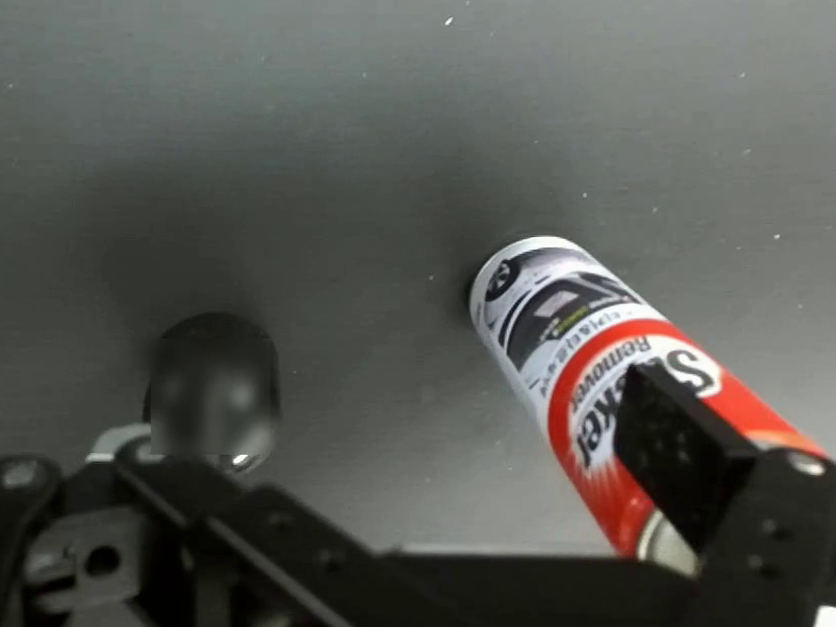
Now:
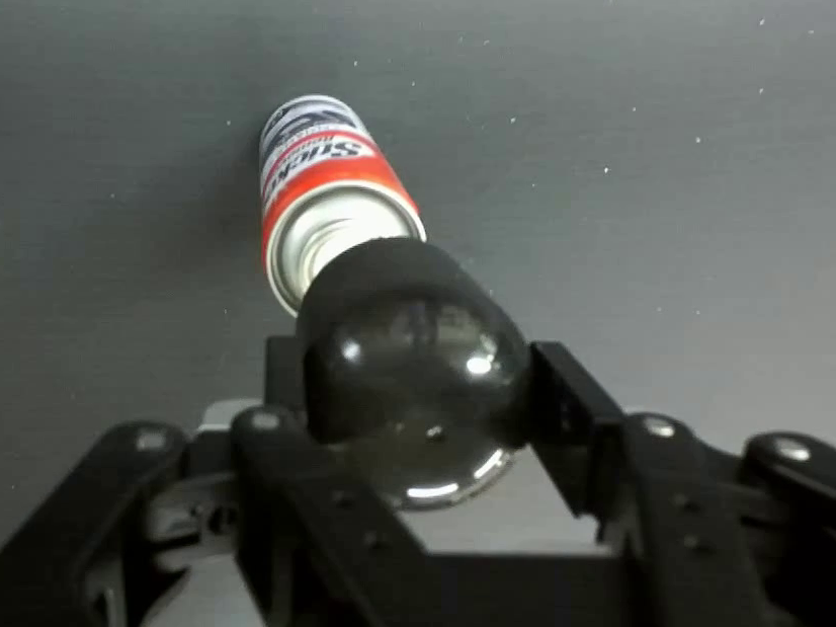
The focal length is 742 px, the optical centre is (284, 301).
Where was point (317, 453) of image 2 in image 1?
on the gripper
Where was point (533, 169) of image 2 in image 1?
[802, 288]
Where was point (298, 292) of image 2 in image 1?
hidden
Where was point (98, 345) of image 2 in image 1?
hidden
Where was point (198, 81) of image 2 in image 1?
[397, 237]
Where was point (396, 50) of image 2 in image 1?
[635, 174]
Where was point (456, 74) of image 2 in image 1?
[709, 193]
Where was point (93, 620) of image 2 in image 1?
on the gripper
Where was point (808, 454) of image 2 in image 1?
on the gripper
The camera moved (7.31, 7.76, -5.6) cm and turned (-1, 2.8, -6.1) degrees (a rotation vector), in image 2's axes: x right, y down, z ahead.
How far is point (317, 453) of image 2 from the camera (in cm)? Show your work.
Match in image 1: it moves with the camera, so can't triangulate
Depth by eye ≈ 10.9 cm
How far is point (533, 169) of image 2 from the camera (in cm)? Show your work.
Match in image 1: (802, 288)
Lens distortion: small
With the camera's turn undone = (802, 288) rotated by (1, -2.8, 6.1) degrees = (749, 327)
Shift in x = 749 − 533 = 216 px
Pixels from centre = 749 − 284 = 465 px
Depth = (focal length × move right − pixels from centre × move ahead) / shift = (742 × 7.31 − 465 × (-5.6)) / 216 = (5424.02 − (-2604)) / 216 = 8028.02 / 216 = 37.2 cm
